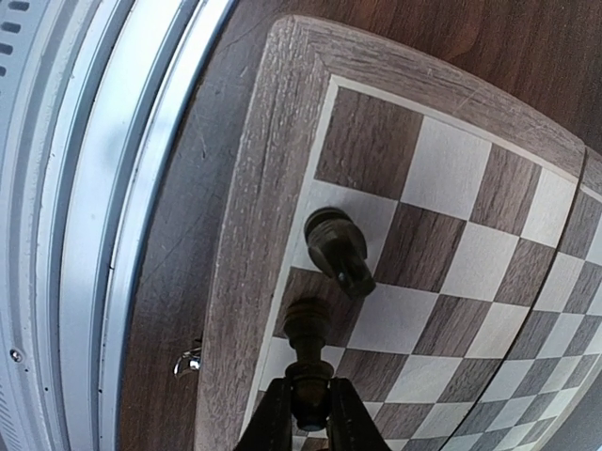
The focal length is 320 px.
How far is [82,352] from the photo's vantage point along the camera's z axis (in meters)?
0.14

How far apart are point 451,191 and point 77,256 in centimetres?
16.3

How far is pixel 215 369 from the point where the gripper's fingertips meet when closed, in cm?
4.7

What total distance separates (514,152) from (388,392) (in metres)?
0.12

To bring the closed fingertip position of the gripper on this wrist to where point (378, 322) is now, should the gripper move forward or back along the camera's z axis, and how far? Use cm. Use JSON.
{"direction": "forward", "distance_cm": 2.5}

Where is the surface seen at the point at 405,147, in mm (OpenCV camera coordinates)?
(33, -25, 99)

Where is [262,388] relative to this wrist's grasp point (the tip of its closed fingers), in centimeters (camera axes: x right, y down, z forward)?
(-2.0, 1.6, 3.1)

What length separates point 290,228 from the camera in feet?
0.34

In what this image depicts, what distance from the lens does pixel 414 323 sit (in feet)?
0.39

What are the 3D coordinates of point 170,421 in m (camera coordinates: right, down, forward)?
(-0.083, 0.122, 0.157)

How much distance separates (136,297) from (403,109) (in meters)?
0.14

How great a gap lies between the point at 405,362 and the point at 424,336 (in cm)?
1.5

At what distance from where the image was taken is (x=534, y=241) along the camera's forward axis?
0.372 feet

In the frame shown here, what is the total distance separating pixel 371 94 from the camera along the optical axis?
0.09 meters

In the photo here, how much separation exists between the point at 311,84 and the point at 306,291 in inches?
2.74

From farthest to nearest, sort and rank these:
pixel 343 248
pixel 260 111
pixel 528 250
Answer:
pixel 528 250, pixel 260 111, pixel 343 248

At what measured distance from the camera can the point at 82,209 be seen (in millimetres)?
118

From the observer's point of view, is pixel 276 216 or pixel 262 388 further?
pixel 262 388

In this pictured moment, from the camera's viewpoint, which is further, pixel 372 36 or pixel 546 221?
pixel 546 221

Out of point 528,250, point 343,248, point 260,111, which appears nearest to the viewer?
point 343,248

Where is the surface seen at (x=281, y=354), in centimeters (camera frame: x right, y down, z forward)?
(-0.9, 5.2, 11.8)

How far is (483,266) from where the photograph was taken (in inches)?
4.49

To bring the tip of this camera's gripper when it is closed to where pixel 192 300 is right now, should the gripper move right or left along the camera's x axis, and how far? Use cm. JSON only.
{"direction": "left", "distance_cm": 5.3}

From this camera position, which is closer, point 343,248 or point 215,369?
point 343,248

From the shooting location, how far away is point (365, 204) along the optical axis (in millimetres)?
104

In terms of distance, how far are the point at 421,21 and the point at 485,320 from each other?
0.13 metres

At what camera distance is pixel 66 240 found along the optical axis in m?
0.12
